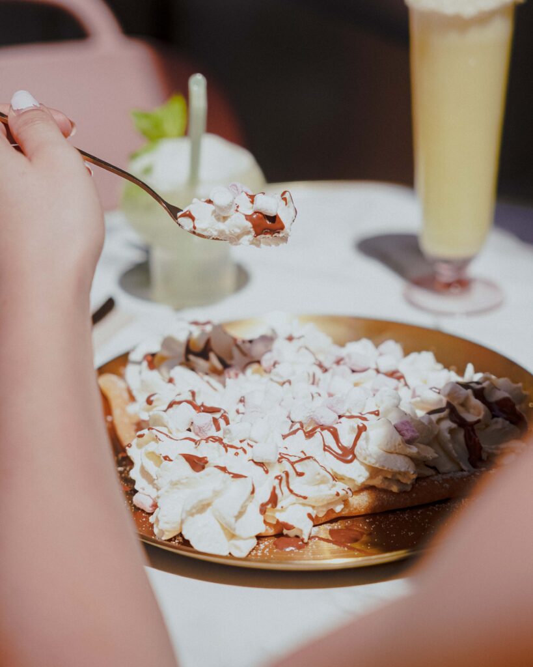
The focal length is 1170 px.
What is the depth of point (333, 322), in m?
0.73
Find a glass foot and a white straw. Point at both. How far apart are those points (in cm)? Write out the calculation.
Glass foot: pixel (453, 296), depth ≈ 84.1 cm
White straw: pixel (196, 122), depth ≈ 76.6 cm
Difference in the image plane ≈ 21.2 cm
Depth difference = 84.1 - 76.6 = 7.5 cm
Straight-line distance = sqrt(difference in the image plane^2 + depth difference^2) = sqrt(21.2^2 + 7.5^2) = 22.5 cm
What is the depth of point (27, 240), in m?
0.52
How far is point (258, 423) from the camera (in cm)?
58.2
